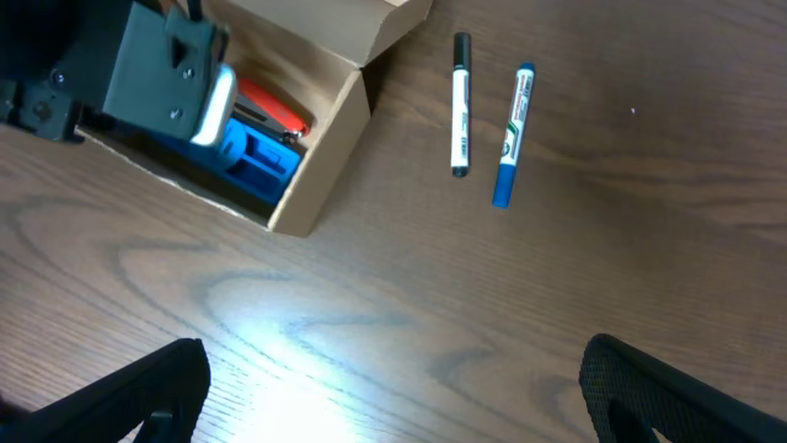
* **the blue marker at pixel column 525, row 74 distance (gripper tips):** 349 mm
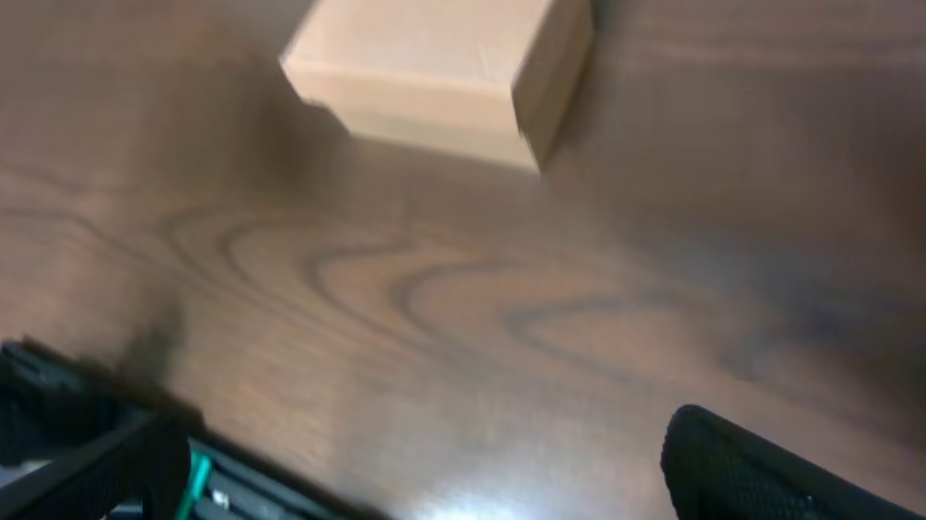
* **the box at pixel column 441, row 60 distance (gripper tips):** 296 mm
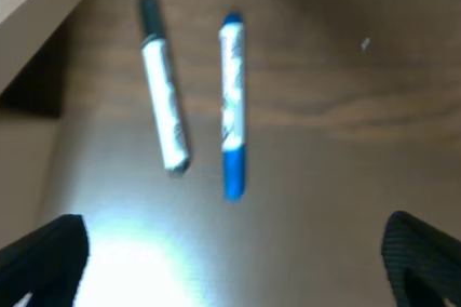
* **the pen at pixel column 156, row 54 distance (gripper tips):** 195 mm
